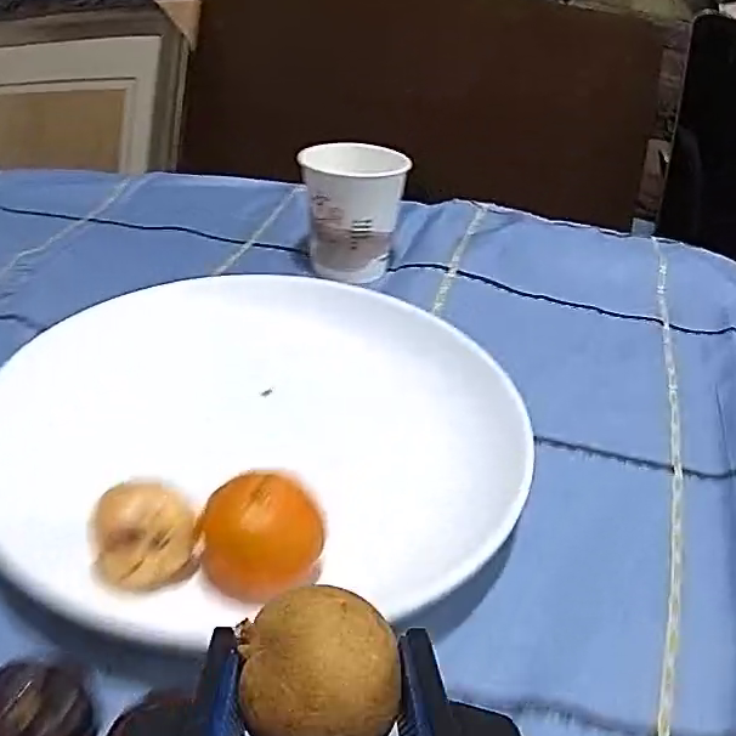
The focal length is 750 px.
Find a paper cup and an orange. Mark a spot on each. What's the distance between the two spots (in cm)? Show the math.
Paper cup: pixel (355, 185), depth ~ 44.7 cm
Orange: pixel (260, 525), depth ~ 26.6 cm
Difference across the image ~ 20.1 cm
Depth difference = 44.7 - 26.6 = 18.1 cm
Straight-line distance = sqrt(difference across the image**2 + depth difference**2) = sqrt(20.1**2 + 18.1**2) = 27.0 cm
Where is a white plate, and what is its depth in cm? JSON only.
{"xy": [186, 383], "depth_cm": 39.1}
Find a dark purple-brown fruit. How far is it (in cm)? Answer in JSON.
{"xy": [38, 700], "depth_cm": 22.8}
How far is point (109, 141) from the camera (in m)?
1.273
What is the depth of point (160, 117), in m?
1.238
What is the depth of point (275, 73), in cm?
119.8
